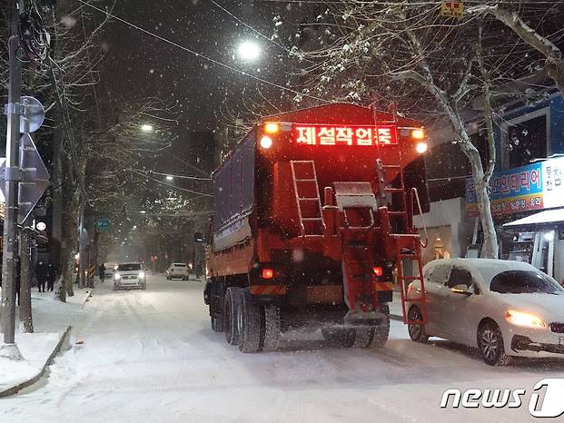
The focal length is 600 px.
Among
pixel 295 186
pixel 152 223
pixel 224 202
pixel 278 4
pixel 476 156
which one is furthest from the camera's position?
pixel 152 223

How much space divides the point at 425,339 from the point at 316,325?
2914 millimetres

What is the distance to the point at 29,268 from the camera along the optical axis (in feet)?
43.5

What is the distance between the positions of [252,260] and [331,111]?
8.84 ft

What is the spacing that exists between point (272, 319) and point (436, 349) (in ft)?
10.0

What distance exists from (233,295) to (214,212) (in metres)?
3.64

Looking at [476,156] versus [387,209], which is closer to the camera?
[387,209]

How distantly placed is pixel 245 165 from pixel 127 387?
163 inches

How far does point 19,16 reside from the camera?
33.8ft

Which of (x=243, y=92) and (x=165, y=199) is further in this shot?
(x=165, y=199)

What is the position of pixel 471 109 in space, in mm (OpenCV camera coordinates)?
(7602, -4092, 24076)

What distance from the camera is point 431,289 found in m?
11.3

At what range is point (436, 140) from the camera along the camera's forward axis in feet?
89.7

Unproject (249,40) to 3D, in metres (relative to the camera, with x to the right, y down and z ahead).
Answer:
(-1.05, -5.50, 19.26)

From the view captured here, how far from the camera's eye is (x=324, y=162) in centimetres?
957

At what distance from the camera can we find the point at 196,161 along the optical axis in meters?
67.0

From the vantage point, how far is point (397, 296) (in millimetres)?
24689

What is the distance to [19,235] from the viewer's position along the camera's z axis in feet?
42.6

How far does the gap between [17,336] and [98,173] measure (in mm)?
27002

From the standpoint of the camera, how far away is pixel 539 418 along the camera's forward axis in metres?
6.10

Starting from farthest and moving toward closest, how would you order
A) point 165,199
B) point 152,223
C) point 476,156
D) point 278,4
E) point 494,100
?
point 152,223, point 165,199, point 278,4, point 494,100, point 476,156

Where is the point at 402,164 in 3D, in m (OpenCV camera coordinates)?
(1.99, -0.77, 9.91)

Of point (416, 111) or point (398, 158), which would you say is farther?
point (416, 111)
